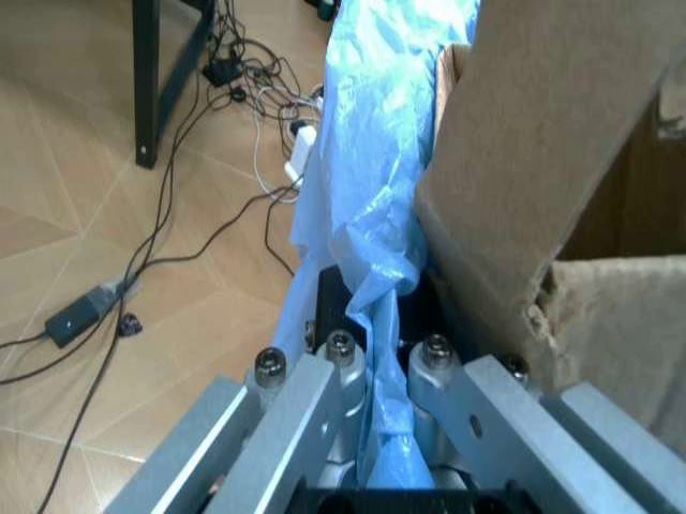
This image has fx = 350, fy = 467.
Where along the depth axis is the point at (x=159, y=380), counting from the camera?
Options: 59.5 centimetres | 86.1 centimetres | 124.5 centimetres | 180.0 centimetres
86.1 centimetres

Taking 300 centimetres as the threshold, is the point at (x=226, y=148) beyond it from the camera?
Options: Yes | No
No

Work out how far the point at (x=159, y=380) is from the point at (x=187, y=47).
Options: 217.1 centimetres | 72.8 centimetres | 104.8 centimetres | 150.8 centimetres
104.8 centimetres

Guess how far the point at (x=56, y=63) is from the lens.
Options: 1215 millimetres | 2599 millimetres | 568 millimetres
1215 millimetres

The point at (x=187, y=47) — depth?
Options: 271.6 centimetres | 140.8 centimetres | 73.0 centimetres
140.8 centimetres

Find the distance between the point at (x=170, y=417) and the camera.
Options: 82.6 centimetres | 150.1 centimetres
82.6 centimetres

